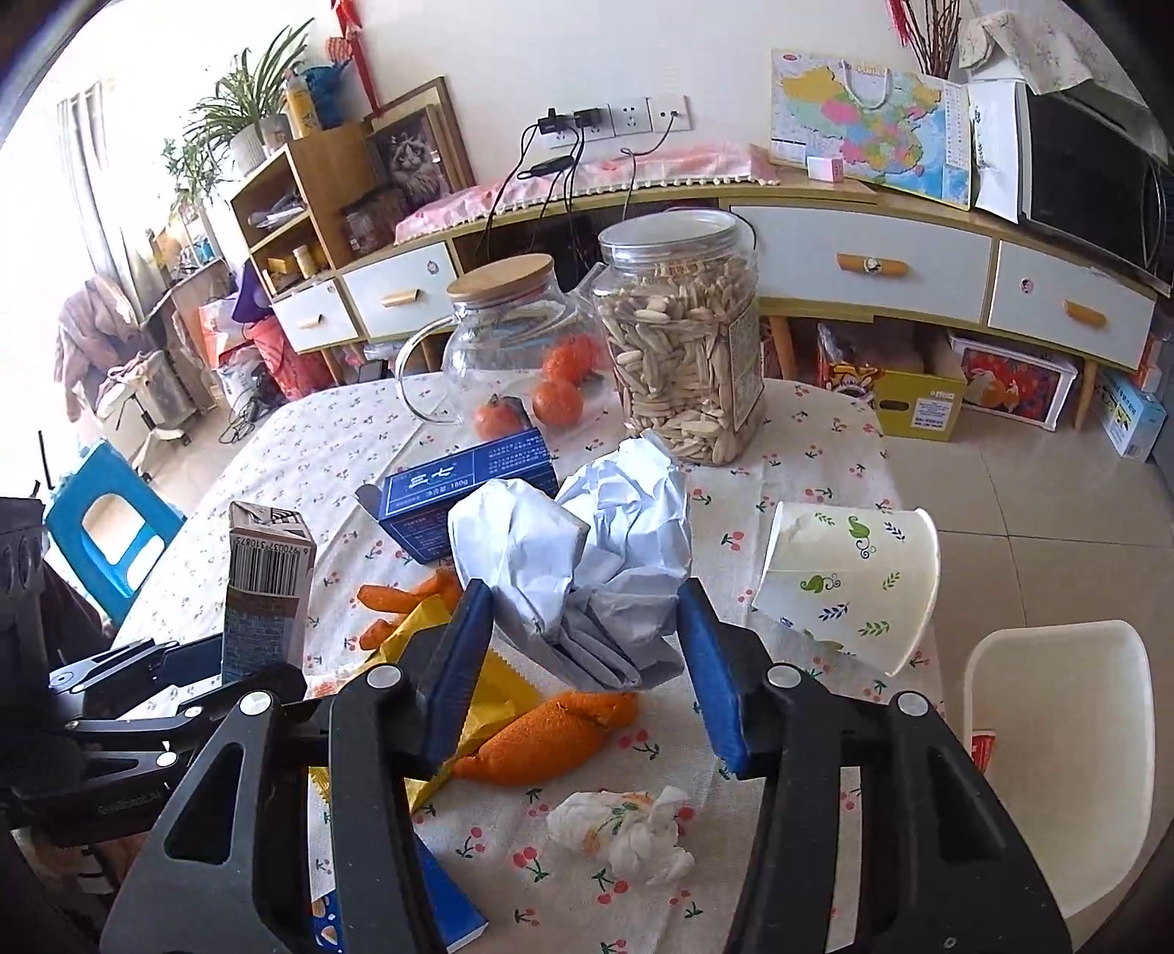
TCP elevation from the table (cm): 9.8
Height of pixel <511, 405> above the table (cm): 2.9
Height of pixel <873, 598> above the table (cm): 4.1
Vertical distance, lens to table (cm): 21.1
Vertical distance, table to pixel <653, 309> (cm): 10.8
